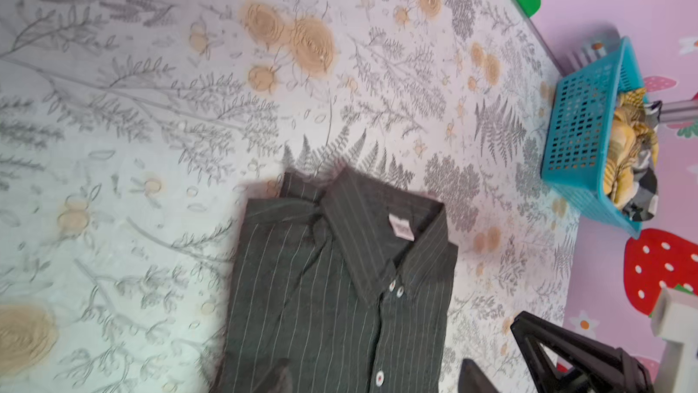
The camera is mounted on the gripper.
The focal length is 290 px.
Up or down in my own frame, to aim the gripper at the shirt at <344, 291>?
down

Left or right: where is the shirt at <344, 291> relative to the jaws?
left

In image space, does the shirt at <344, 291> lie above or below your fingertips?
above

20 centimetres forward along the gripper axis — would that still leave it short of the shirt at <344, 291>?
no

